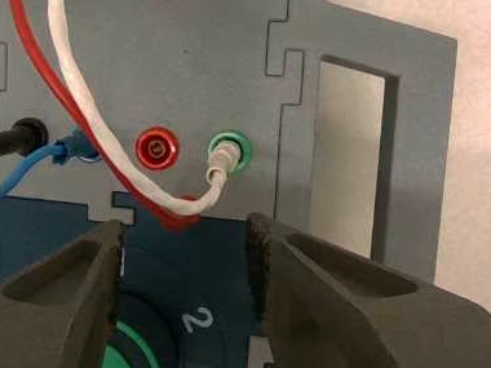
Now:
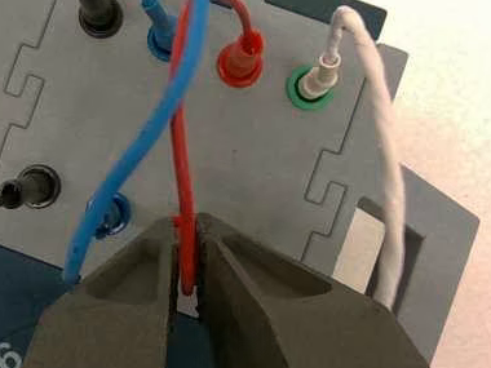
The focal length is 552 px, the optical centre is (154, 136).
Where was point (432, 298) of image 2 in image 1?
[425, 136]
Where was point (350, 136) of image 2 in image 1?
out of view
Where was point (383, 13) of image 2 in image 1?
out of view
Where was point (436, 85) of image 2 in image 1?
out of view
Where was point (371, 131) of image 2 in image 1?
out of view
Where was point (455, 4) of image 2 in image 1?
out of view
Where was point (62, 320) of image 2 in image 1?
on the gripper
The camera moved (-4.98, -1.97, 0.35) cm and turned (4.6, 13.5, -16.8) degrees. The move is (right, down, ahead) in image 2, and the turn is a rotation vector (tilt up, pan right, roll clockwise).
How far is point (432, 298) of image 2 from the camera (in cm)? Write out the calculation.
Match in image 1: (425, 136)
Lens distortion: small
Without the rotation = (425, 136) rotated by (-4.6, -13.5, 16.8) degrees = (264, 233)
Disparity in x = 264 - 432 = -168 px
Pixels from centre = 264 - 154 = 110 px
Depth = (focal length · move right - pixels from centre · move ahead) / disparity = (552 · (-4.98) - 110 · 0.35) / (-168) = (-2748.96 - 38.5) / (-168) = -2787.46 / (-168) = 16.6 cm
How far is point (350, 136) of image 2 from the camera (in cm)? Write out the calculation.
Match in image 1: out of view, so can't triangulate
Estimated depth ≈ 16.9 cm
